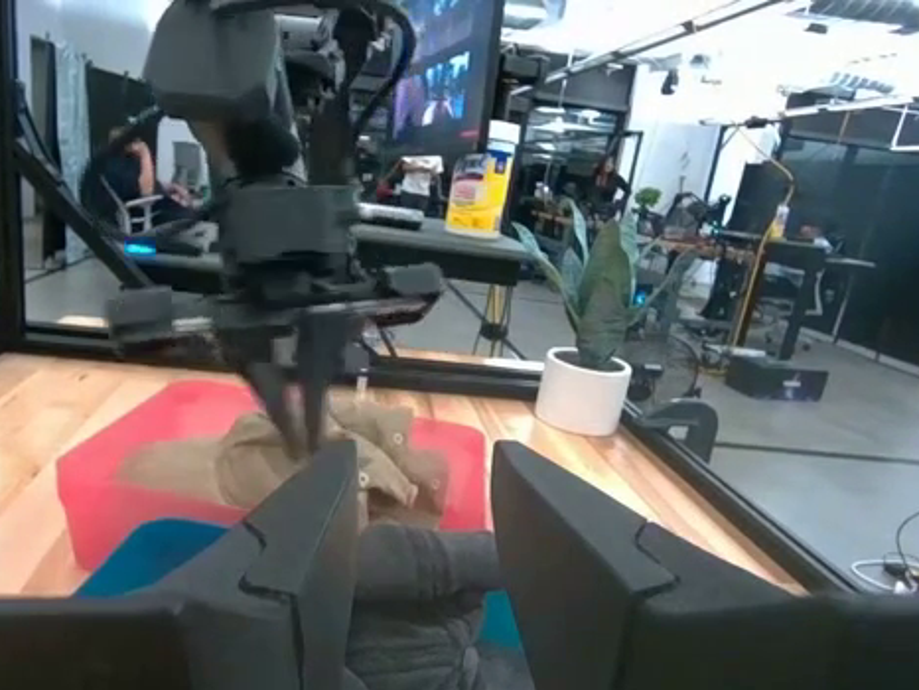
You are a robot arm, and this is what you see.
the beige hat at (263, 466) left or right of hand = Left
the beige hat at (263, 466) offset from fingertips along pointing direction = 0.217m
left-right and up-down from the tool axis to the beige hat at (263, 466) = Left: 0.071m, down: 0.125m
